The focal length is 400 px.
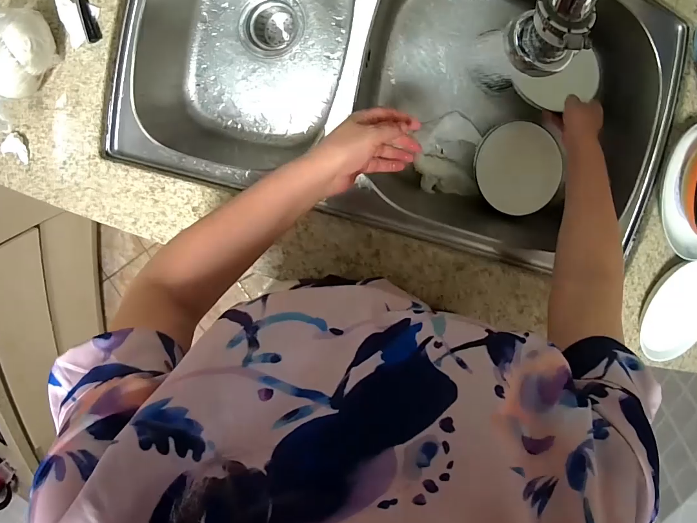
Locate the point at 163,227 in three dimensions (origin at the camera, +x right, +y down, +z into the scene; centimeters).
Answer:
(-26.1, -4.5, 52.1)

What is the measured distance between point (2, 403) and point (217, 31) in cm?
134.6

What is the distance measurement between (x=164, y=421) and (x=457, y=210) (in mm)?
526

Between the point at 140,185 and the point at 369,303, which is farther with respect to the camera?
the point at 140,185

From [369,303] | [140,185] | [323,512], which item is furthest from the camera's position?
[140,185]

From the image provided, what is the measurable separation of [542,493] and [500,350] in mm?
102

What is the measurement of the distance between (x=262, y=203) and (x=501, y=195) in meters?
0.391

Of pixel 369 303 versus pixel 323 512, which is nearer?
pixel 323 512

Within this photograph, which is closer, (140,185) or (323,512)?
(323,512)

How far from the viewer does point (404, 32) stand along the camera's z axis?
562 millimetres

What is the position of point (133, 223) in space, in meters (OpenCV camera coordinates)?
(-0.316, -0.052, 0.525)

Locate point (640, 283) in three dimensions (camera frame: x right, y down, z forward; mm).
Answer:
(445, 44, 486)

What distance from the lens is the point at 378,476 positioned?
0.189 meters

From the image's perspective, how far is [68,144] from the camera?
0.482m

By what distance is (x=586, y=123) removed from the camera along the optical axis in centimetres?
42.7

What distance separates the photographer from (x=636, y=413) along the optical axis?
20.6cm

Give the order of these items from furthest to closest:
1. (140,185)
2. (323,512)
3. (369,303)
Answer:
(140,185), (369,303), (323,512)

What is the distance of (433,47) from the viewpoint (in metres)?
0.572

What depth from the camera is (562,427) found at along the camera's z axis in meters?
0.204

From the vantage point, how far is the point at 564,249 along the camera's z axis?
1.313 ft

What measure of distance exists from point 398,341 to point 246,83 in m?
0.511

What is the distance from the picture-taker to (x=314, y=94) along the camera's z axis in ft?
1.969

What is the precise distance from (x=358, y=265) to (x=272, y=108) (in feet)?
1.004
